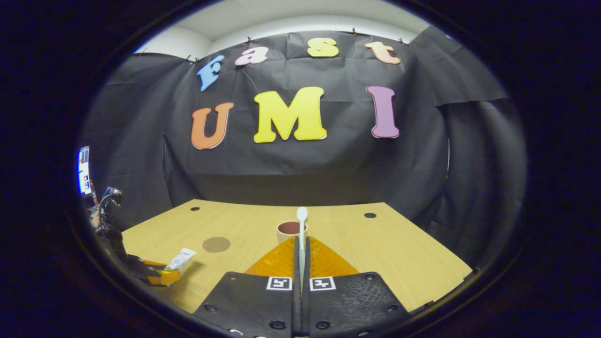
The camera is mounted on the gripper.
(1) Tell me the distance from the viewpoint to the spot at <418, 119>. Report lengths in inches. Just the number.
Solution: 22
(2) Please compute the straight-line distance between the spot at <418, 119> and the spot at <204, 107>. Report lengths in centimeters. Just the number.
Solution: 122
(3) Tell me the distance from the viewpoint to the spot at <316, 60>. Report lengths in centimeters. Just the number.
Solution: 60
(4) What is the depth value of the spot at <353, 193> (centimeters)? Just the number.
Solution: 70
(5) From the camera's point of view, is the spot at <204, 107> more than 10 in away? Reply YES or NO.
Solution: YES
